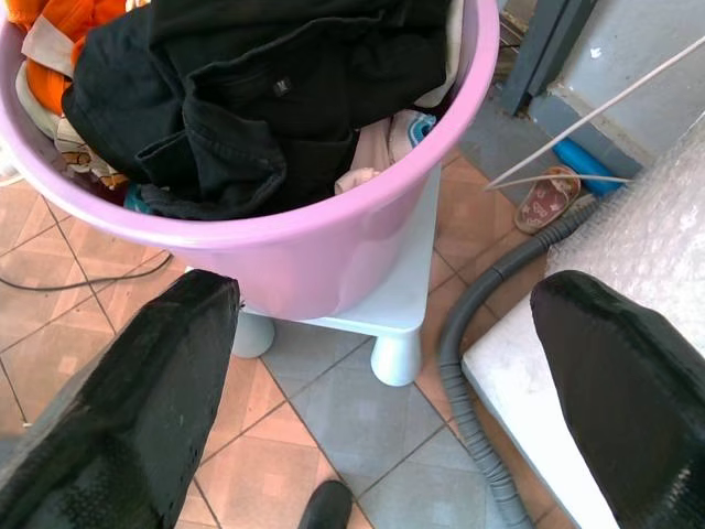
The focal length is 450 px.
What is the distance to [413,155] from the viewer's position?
22.7 centimetres

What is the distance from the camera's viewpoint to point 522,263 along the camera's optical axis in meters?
0.883

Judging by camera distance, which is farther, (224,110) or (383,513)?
(383,513)

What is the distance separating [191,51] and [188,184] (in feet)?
0.248

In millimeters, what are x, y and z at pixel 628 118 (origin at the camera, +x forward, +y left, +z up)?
(864, -547, 271)

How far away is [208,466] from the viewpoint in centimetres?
76.1

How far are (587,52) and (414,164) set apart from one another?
2.751ft

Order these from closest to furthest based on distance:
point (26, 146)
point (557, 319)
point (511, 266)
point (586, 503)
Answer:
point (557, 319) < point (26, 146) < point (586, 503) < point (511, 266)

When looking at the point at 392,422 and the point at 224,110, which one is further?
the point at 392,422

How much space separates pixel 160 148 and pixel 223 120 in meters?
0.051

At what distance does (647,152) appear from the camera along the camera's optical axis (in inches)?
33.96

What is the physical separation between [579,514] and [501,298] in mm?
376

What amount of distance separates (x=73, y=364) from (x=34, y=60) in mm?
721

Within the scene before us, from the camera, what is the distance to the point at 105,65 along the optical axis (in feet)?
0.887

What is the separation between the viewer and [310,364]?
823mm

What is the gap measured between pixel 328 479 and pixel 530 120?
34.13 inches

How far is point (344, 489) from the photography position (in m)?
0.729

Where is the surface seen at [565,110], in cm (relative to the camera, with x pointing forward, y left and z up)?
(93.4, -45.7, 30.9)

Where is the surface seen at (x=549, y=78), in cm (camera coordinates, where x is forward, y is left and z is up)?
(92.6, -41.9, 37.3)

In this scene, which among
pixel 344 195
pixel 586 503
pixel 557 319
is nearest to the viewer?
pixel 557 319

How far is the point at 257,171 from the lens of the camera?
0.242 meters

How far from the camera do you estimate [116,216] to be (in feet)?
0.769

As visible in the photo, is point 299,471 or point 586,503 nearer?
point 586,503
